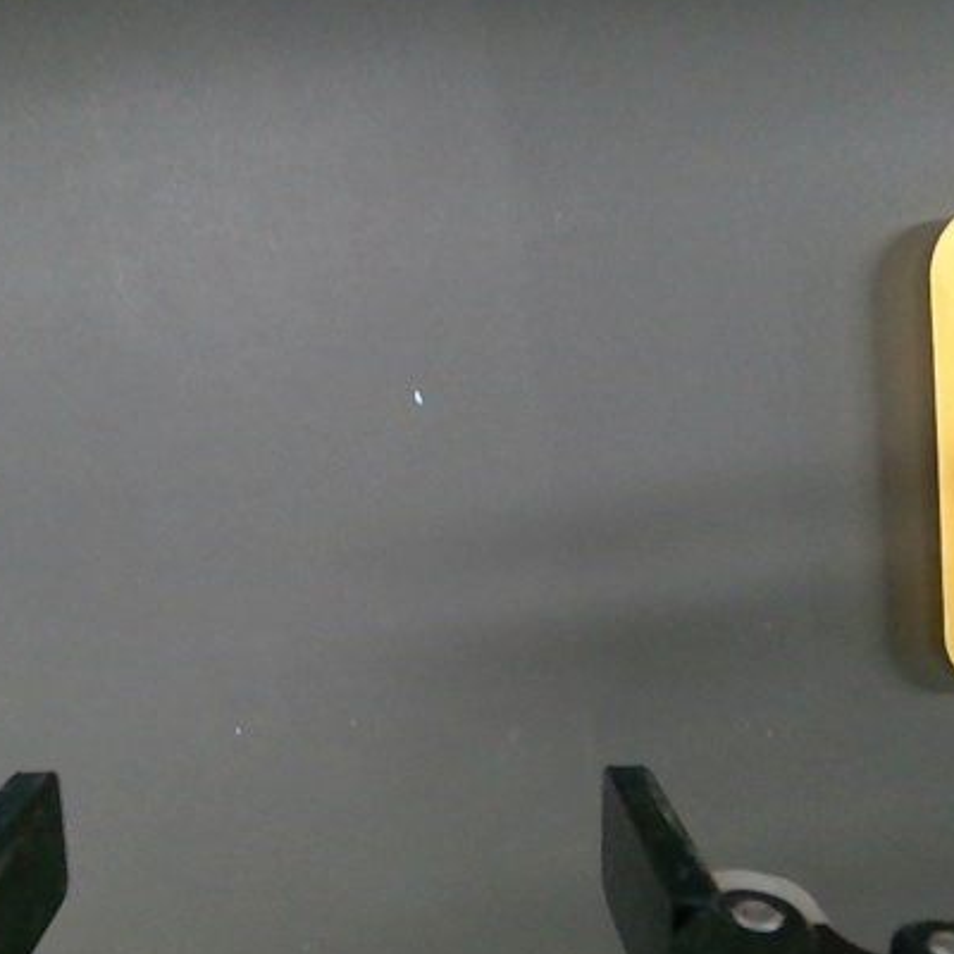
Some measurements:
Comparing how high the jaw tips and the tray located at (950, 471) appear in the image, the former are lower.
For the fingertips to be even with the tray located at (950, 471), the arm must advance 12.7 inches.
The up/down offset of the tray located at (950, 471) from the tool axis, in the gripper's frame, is 1.5 inches up.
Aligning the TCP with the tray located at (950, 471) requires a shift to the right.
